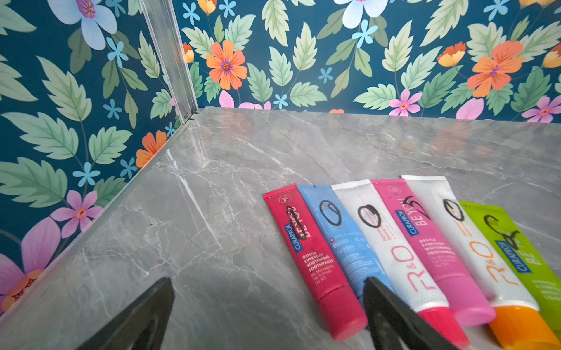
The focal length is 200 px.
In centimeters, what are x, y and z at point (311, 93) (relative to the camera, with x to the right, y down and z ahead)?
(8.4, -16.5, 41.7)

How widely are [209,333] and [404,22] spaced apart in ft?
1.578

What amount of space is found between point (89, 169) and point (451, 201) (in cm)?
45.9

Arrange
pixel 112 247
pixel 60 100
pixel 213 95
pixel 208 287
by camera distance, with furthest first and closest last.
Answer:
pixel 213 95 → pixel 60 100 → pixel 112 247 → pixel 208 287

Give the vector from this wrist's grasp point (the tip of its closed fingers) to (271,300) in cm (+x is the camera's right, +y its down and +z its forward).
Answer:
(-0.1, 4.8, 7.0)

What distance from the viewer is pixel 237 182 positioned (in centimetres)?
26.9

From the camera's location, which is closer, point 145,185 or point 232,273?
point 232,273

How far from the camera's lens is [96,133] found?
0.281m

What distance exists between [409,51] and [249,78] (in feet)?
0.999

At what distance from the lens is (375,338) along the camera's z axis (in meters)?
0.084

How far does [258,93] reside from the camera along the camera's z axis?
17.17 inches

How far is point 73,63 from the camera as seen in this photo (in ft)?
0.813

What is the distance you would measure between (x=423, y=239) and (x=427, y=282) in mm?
42

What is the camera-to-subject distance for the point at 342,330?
133 mm

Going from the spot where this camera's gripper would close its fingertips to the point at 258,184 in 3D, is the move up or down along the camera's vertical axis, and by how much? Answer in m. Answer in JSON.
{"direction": "up", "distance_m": 0.040}

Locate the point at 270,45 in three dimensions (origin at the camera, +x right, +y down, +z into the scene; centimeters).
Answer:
(-0.4, -23.5, 37.8)

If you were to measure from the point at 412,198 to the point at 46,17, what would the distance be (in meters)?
0.451

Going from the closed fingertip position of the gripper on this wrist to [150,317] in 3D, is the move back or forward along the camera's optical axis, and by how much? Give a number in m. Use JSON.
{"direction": "back", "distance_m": 0.020}

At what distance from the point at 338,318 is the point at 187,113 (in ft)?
1.557

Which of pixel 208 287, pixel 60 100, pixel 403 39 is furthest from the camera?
pixel 403 39

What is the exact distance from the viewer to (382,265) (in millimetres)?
160

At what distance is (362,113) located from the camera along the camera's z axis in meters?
0.410

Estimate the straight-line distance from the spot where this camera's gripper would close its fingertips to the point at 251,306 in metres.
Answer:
0.087

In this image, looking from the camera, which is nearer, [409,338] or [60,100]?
[409,338]

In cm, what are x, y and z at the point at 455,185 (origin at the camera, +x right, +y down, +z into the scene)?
(23.6, 1.2, 25.1)

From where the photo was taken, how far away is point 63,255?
0.667ft

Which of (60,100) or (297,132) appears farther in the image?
(297,132)
